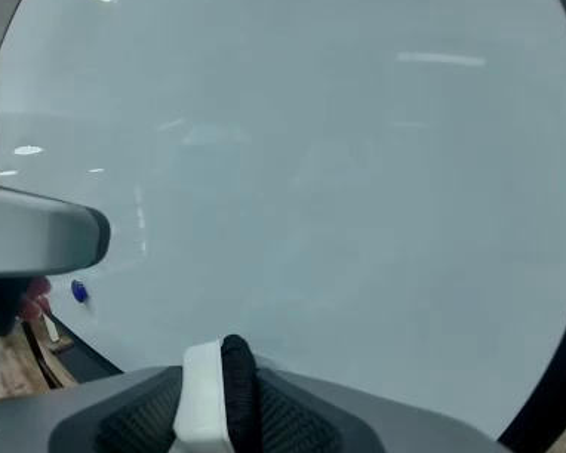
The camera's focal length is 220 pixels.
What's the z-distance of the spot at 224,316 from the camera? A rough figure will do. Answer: The camera sees the spot at 224,316 at a depth of 16 cm.
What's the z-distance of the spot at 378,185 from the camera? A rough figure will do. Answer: The camera sees the spot at 378,185 at a depth of 12 cm.
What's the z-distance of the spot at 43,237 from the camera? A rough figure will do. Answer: The camera sees the spot at 43,237 at a depth of 5 cm.
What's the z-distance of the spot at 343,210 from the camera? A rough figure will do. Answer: The camera sees the spot at 343,210 at a depth of 13 cm.
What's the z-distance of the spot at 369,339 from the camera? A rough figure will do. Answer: The camera sees the spot at 369,339 at a depth of 13 cm.
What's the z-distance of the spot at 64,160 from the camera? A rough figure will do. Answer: The camera sees the spot at 64,160 at a depth of 21 cm.
